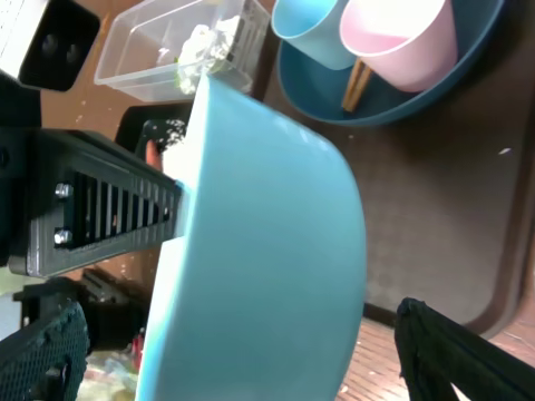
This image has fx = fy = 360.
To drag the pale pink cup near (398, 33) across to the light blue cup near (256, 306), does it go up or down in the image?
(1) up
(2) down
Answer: 2
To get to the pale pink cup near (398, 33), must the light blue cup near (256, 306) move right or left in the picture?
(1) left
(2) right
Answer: 2
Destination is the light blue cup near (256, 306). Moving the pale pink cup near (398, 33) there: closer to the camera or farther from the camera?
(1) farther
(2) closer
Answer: 2
